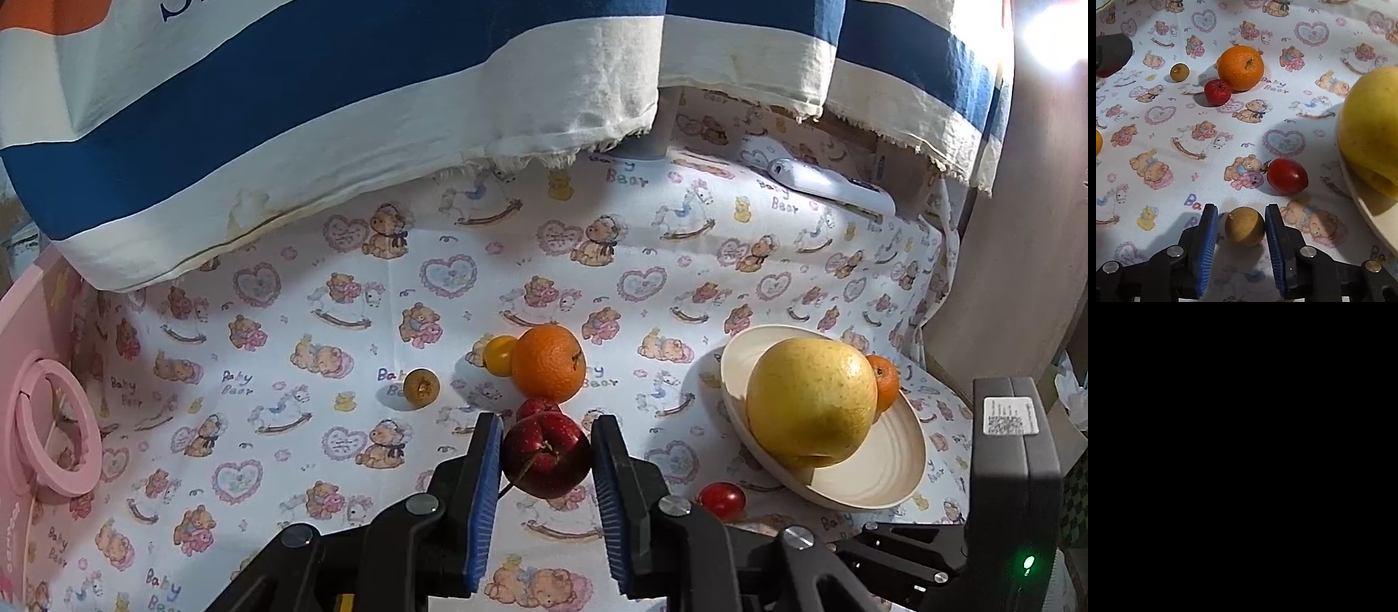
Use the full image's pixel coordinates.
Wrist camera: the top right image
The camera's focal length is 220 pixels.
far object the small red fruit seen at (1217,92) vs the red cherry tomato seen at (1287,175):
The small red fruit.
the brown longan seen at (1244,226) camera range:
11.1 cm.
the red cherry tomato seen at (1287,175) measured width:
2.6 cm.
